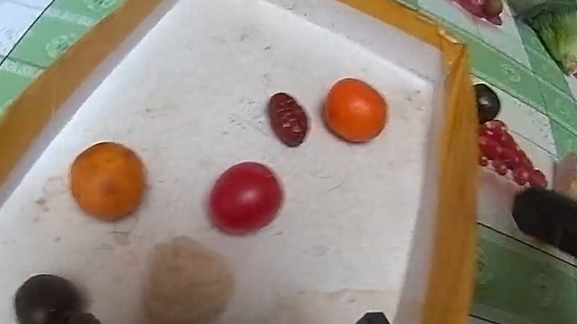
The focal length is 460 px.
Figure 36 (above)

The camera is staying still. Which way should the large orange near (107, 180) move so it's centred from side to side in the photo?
right
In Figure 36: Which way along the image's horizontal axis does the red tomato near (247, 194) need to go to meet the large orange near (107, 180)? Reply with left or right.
left
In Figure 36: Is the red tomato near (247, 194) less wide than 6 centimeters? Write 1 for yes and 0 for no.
1
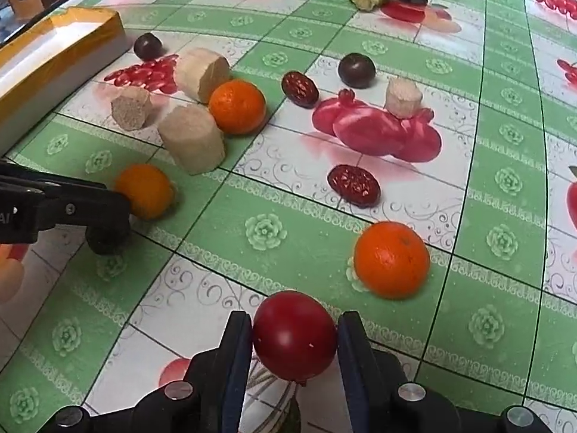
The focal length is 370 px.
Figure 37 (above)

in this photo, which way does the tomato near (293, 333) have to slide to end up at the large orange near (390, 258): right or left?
right
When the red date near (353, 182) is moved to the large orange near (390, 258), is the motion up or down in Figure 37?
down
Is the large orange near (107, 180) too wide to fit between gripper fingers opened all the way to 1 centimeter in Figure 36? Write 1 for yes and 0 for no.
1
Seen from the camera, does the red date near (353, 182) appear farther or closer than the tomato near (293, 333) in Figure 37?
farther
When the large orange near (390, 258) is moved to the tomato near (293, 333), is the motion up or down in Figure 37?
down
